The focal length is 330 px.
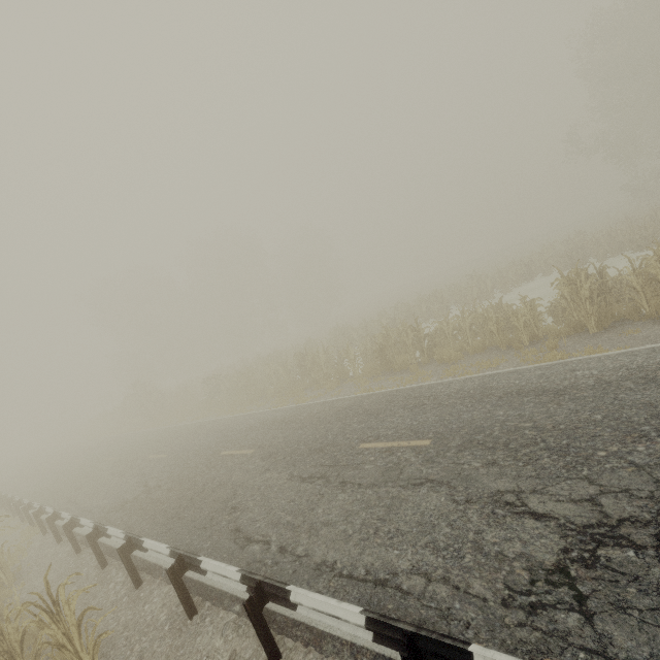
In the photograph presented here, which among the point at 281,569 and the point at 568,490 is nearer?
the point at 568,490

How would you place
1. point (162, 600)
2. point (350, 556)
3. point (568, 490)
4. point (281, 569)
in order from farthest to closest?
point (162, 600)
point (281, 569)
point (350, 556)
point (568, 490)

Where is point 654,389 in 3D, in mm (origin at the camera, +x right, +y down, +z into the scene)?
(5478, 1002, 5574)

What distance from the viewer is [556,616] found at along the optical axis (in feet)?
10.1

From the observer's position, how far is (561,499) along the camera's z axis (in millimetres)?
4207

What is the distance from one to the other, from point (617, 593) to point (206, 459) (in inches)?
428

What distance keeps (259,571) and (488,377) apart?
22.9 feet

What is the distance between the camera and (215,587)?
5.34m

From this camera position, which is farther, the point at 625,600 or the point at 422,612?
the point at 422,612

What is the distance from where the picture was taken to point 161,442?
54.5 feet

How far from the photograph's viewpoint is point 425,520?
4.81 meters

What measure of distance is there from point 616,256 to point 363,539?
2267 centimetres

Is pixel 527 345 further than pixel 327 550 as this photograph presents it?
Yes

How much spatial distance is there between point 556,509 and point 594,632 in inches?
54.9

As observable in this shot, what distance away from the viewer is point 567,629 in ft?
9.73

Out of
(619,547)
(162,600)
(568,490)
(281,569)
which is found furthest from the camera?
(162,600)

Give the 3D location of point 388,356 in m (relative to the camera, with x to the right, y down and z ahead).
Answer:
(2.51, 1.13, 14.22)

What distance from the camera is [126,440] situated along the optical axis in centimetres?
2152

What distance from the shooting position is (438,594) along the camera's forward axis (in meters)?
3.73

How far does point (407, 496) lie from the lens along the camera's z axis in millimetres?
5430

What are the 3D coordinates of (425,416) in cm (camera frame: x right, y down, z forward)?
(230, 208, 796)

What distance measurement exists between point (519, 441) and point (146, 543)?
691cm
